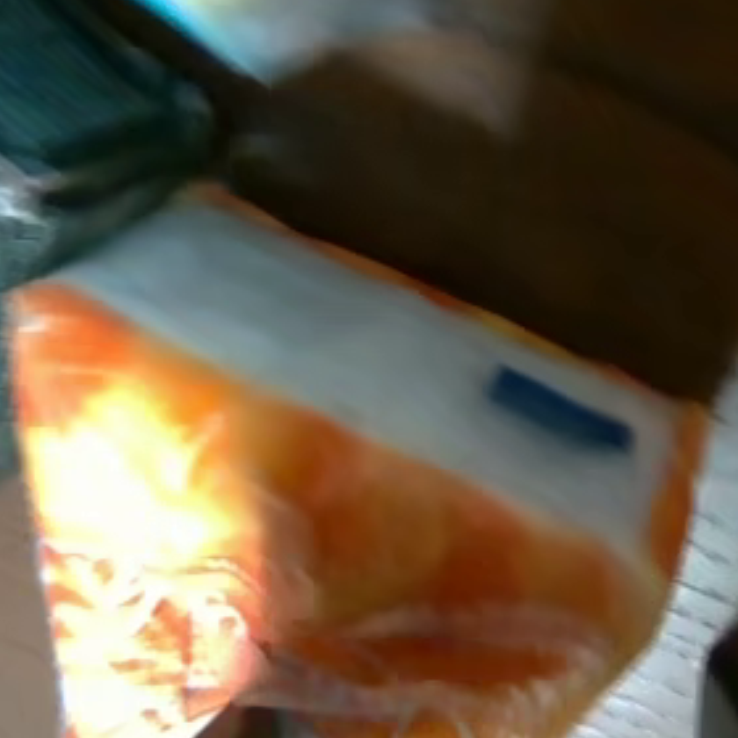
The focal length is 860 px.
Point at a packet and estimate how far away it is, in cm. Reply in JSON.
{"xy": [362, 499], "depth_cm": 6.2}
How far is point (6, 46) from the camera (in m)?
0.066
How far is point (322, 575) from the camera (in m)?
0.065
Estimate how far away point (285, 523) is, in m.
0.063
